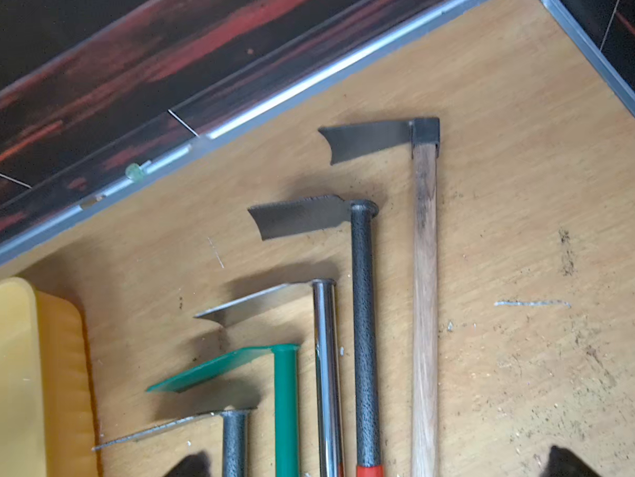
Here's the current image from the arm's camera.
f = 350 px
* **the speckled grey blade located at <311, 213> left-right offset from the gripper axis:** Left 6 cm
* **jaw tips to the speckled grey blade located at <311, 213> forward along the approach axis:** 29 cm
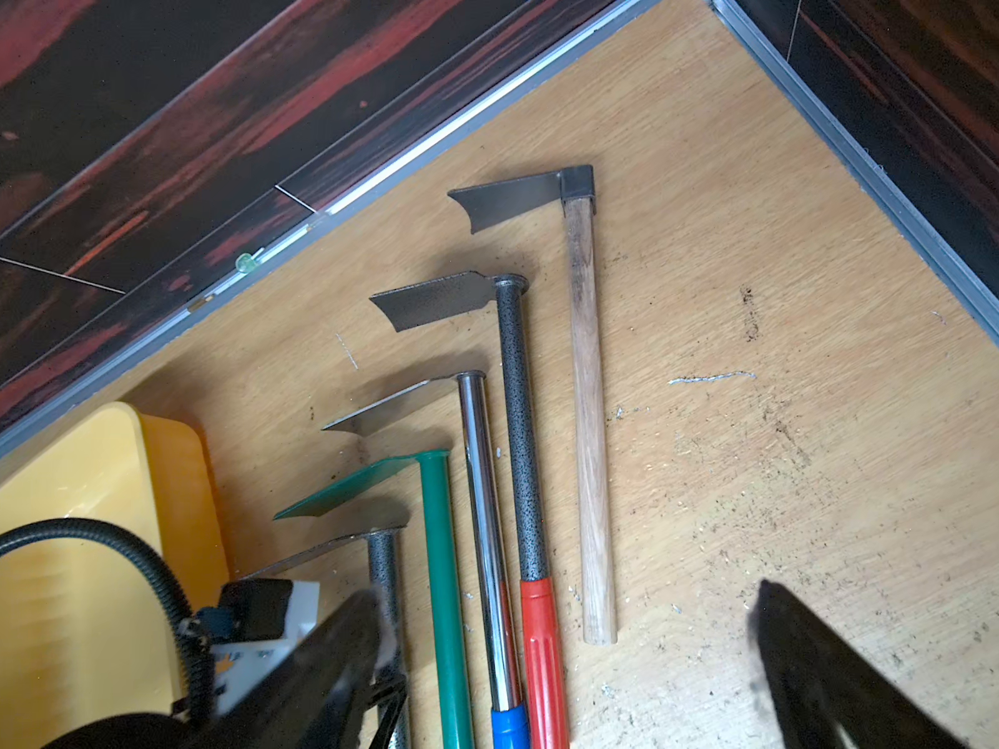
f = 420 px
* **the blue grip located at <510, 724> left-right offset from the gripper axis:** Left 4 cm
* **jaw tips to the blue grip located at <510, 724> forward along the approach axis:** 10 cm
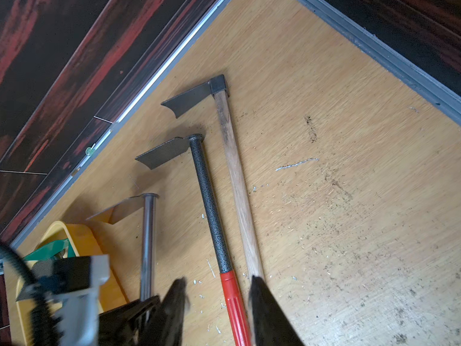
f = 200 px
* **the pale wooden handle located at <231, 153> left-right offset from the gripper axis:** Right 3 cm
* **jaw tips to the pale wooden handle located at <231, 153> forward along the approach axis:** 27 cm
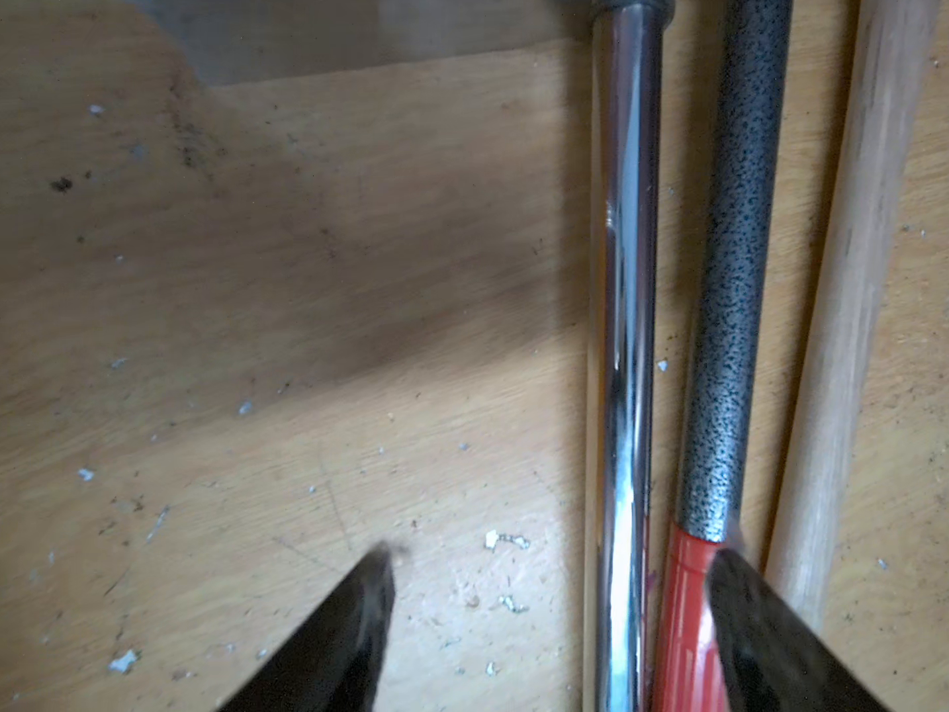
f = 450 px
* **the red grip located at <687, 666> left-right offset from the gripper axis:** Right 5 cm
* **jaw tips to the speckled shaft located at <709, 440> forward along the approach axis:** 5 cm
